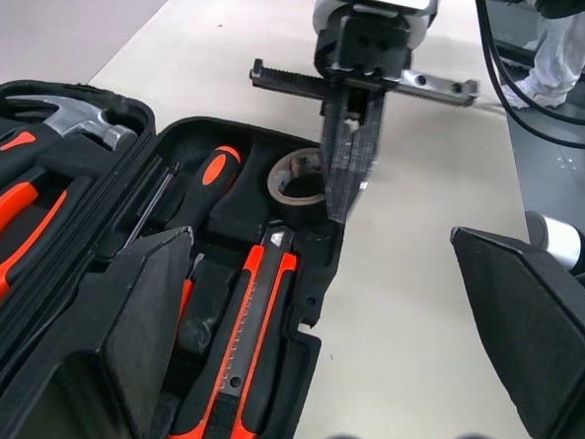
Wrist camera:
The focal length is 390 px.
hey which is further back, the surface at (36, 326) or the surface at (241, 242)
The surface at (241, 242) is more distant.
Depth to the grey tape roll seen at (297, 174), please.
That's 0.267 meters.
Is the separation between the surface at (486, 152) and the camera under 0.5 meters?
yes
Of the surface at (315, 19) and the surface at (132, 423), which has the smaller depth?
Closer: the surface at (132, 423)
